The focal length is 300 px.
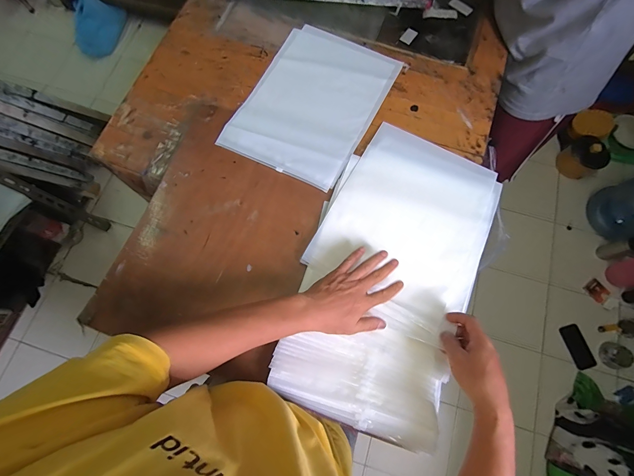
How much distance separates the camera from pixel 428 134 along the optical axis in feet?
2.08

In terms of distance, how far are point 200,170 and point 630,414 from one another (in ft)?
6.01

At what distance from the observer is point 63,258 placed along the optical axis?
1452 mm

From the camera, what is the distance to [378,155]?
60.2 centimetres

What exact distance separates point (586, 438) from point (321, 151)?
1.44 meters

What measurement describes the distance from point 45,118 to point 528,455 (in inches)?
93.63

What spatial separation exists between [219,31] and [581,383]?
1772 mm

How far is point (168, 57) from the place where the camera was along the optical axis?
0.69m

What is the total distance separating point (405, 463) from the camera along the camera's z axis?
3.600 ft

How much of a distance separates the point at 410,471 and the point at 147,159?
128.2 centimetres

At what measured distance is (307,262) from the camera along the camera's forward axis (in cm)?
52.8

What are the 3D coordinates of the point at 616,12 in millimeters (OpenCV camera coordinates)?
(540, -405, 546)

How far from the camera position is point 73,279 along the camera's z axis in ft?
4.86

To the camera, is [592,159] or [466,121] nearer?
[466,121]

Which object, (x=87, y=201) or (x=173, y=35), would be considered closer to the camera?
(x=173, y=35)

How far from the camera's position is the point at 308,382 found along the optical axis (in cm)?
45.5

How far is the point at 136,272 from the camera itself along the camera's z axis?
0.54 meters

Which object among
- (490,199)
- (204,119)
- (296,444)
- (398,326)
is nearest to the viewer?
(296,444)

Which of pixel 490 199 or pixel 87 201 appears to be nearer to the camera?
pixel 490 199

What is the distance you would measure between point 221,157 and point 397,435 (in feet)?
1.82

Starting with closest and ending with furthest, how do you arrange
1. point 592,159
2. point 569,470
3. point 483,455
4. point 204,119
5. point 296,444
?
point 296,444 → point 483,455 → point 204,119 → point 569,470 → point 592,159

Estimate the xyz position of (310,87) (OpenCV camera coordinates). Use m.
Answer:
(-0.013, -0.315, 0.634)

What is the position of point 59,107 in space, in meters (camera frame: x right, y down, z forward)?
(-1.132, -0.574, 1.333)
